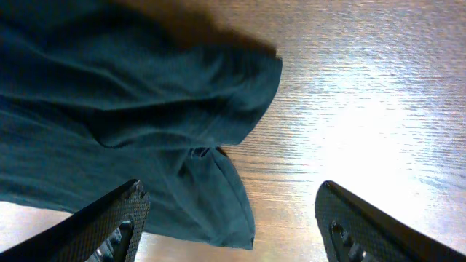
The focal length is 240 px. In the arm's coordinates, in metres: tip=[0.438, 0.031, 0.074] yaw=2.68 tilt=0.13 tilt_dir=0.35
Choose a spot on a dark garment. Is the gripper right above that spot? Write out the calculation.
Dark garment: pixel (124, 105)
Where the gripper would land: (241, 131)
Gap right in the picture ≈ -0.076 m
Gap up in the picture ≈ 0.015 m
Picture right, in the arm's axes = (cos(yaw), sin(yaw)) = (cos(2.68), sin(2.68)) = (-0.895, 0.445)
Picture up, in the arm's axes = (-sin(yaw), cos(yaw)) = (-0.445, -0.895)
Move = gap right × picture right + gap up × picture up = -0.076 × (-0.895, 0.445) + 0.015 × (-0.445, -0.895) = (0.061, -0.047) m
Target = tip + move = (0.438, 0.031) + (0.061, -0.047) = (0.499, -0.016) m
Length of the move = √(0.061² + (-0.047)²) = 0.077 m
Lined up (within 0.02 m)? 0.077 ≥ 0.02, so no
